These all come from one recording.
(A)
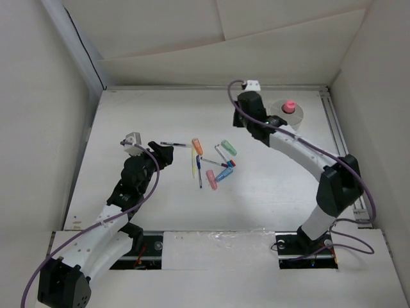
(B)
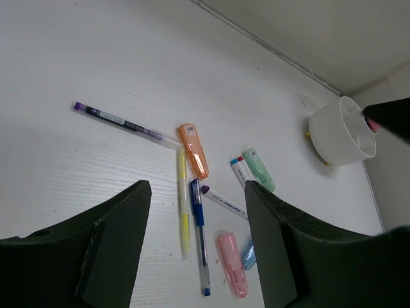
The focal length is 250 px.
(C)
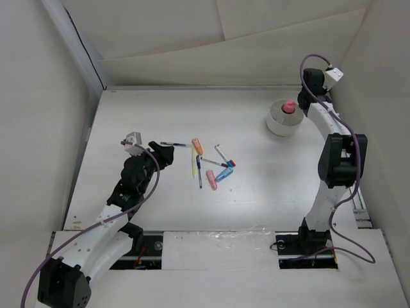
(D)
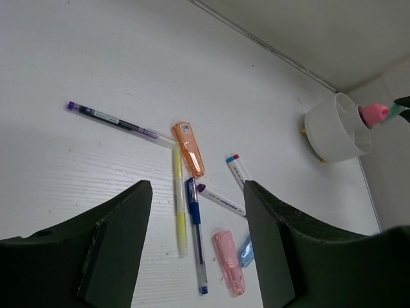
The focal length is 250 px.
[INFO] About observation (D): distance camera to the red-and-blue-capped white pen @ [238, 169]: 409 mm
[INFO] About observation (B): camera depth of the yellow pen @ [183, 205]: 328 mm
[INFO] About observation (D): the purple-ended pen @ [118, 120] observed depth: 313 mm
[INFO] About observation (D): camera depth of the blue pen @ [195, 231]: 330 mm
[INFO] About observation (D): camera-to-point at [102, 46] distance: 346 mm
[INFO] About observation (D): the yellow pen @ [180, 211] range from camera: 323 mm
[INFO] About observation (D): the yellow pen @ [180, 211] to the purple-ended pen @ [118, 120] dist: 139 mm
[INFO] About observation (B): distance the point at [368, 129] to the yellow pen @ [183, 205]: 432 mm
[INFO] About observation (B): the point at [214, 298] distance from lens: 313 mm
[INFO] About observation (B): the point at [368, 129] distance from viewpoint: 521 mm
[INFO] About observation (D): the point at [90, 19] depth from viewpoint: 349 mm
